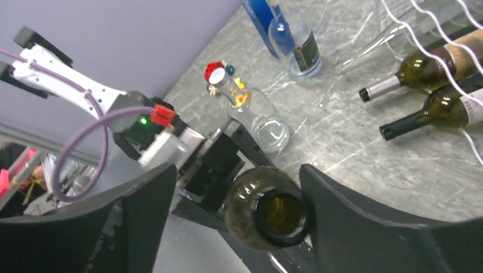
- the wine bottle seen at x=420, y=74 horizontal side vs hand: right
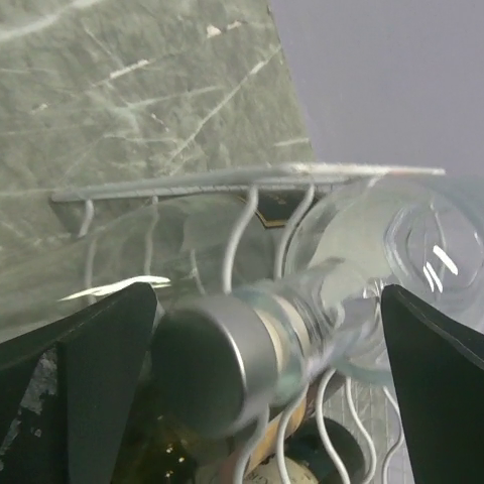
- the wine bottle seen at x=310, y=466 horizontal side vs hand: right
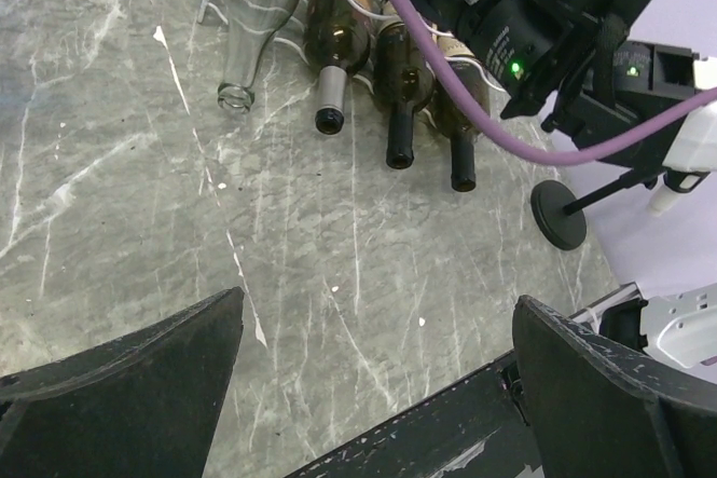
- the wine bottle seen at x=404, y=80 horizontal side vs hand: right
